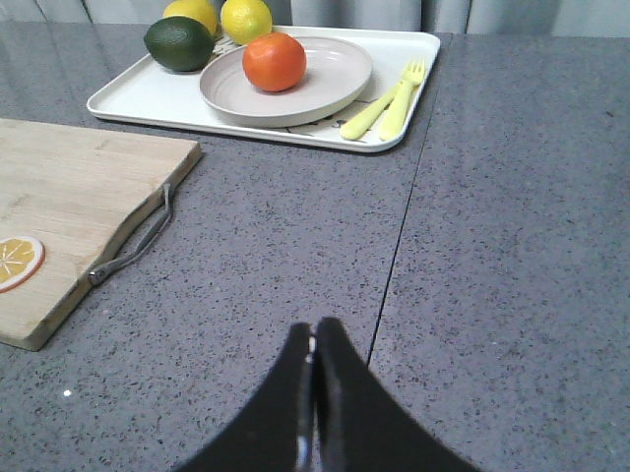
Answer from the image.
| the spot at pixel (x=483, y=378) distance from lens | 29 cm |
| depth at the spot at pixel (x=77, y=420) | 29 cm |
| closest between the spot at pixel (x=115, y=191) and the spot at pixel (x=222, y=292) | The spot at pixel (x=222, y=292) |
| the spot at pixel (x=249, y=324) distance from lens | 33 cm |
